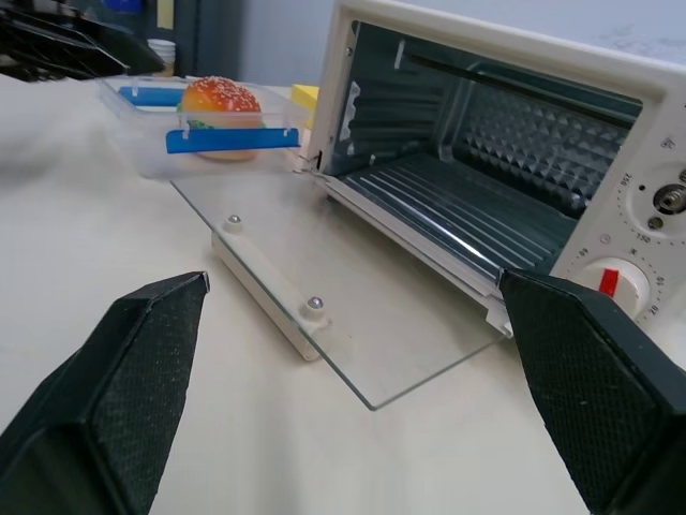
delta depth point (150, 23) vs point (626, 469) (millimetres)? Point (150, 23) is farther by 1047 millimetres.
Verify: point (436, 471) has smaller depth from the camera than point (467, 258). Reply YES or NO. YES
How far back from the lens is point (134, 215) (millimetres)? Roughly 352 millimetres from the viewpoint.
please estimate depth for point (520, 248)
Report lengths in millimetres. I'd estimate 354 millimetres.
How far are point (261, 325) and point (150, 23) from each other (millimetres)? I'd say 1157 millimetres.
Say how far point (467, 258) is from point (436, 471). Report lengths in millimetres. Just about 175 millimetres.
